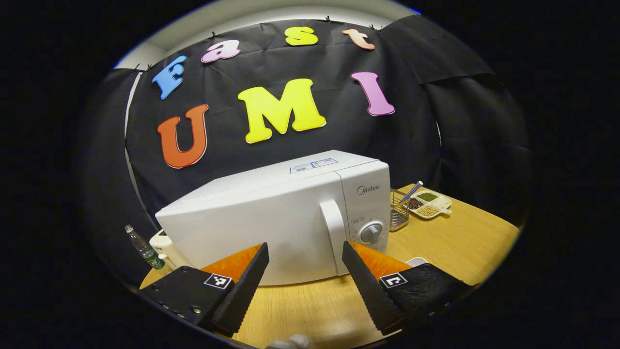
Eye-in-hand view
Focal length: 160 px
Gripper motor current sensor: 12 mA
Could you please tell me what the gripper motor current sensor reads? 12 mA
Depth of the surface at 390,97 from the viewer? Around 61 cm
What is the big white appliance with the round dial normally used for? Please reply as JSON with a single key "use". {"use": "heating or cooking food"}
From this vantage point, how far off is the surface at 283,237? Around 19 cm
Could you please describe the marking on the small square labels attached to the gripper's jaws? Black-and-white blocky tag pattern
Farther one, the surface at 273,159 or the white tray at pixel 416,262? The surface at 273,159
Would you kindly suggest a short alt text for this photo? Gripper facing a microwave beneath colourful letters
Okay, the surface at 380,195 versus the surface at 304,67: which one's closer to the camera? The surface at 380,195
